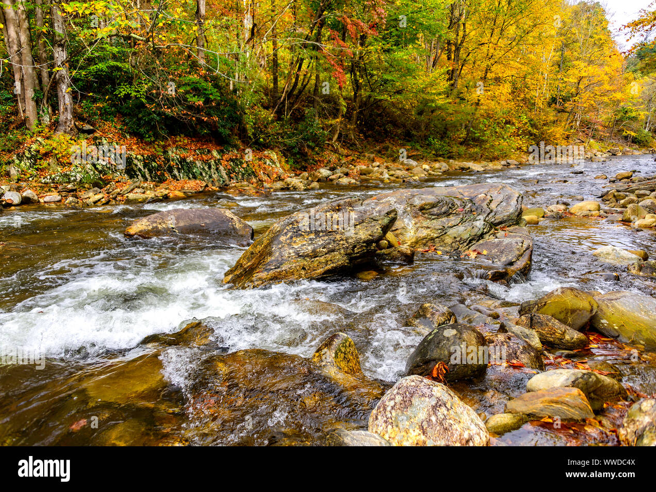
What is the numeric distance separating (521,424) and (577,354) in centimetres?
168

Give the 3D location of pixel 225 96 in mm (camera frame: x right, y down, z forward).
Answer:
(-4624, -6759, 14828)

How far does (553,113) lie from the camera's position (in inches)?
1105

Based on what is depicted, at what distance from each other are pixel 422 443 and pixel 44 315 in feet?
15.2

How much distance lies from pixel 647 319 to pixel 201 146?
1506 centimetres

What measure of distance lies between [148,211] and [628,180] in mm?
18755

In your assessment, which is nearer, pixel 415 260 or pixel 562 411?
pixel 562 411

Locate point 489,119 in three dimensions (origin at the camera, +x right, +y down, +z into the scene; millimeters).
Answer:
(11877, -9299, 24239)

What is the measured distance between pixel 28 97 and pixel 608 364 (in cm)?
1628

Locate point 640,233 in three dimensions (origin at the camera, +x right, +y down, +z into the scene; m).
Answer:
(7.16, -0.28, 7.57)

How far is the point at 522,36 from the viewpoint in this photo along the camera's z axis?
841 inches

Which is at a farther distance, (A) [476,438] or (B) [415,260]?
(B) [415,260]

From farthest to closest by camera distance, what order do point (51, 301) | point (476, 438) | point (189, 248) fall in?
point (189, 248), point (51, 301), point (476, 438)

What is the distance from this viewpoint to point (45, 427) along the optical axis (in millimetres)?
2430

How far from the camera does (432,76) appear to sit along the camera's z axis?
19865 mm

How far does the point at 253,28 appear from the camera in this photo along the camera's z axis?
49.8 ft

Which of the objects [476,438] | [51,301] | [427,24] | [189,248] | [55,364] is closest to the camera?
[476,438]

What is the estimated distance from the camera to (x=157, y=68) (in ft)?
40.3

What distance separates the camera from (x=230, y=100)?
49.0 feet

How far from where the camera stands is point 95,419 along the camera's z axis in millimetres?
2477

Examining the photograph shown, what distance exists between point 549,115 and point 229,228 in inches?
1194

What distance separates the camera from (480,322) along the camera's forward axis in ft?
13.4

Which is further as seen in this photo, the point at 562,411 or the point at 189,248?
the point at 189,248
